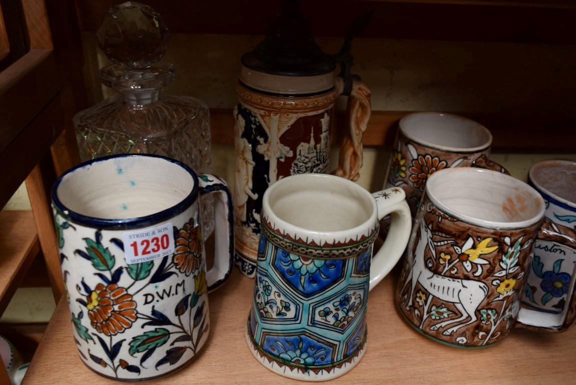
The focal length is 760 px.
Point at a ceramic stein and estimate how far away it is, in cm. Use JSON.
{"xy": [320, 272], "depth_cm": 49.1}
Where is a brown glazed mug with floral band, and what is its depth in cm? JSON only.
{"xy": [436, 150], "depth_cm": 60.1}
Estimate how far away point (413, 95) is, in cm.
69.5
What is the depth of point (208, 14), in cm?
60.4
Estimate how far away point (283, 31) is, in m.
0.545
